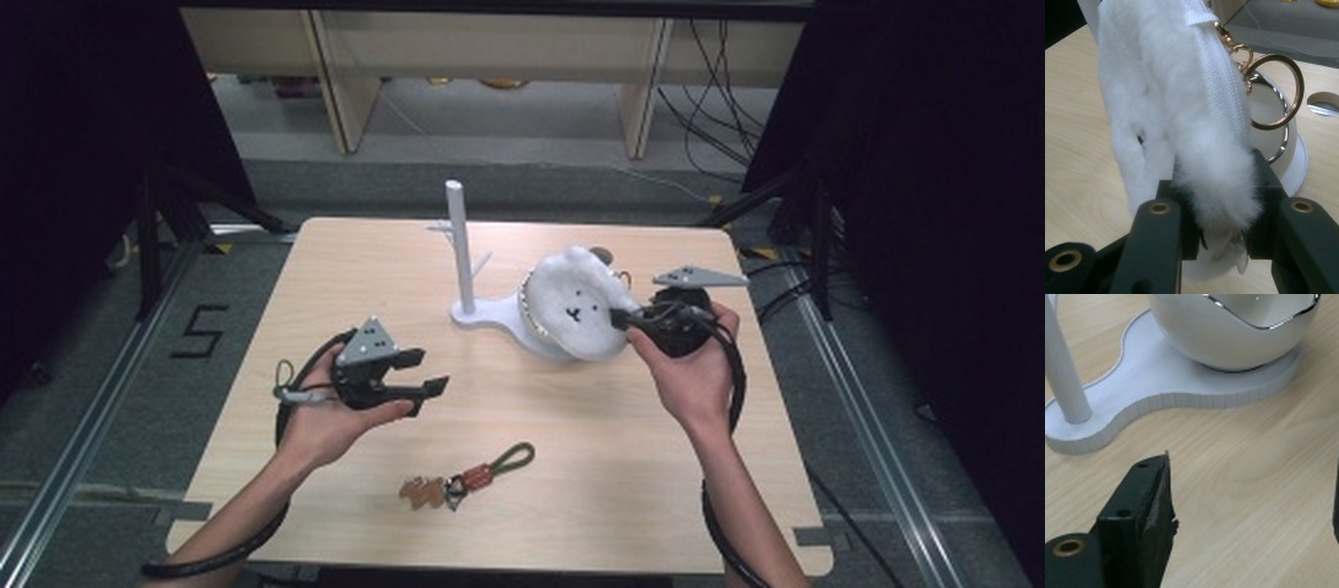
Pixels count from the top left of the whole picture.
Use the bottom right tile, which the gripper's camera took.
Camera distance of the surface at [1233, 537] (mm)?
214
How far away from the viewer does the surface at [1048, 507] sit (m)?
0.235
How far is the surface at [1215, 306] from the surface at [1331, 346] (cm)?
17.0
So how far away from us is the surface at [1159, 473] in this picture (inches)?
3.6
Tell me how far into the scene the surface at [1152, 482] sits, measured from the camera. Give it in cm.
8.7
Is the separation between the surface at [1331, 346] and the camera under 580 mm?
yes
